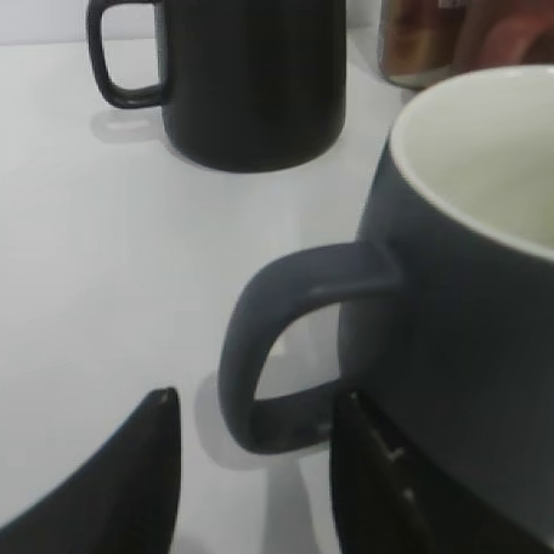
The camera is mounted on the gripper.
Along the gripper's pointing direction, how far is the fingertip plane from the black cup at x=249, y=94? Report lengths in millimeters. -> That'd be 158 millimeters.
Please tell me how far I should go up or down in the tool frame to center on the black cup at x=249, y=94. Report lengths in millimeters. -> You'd move 52 millimeters up.
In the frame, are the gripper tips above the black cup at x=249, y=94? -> No.
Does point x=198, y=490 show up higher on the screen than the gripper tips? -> No.
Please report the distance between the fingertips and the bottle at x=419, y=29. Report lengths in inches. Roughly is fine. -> approx 10 inches
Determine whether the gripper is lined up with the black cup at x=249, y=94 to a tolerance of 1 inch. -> no
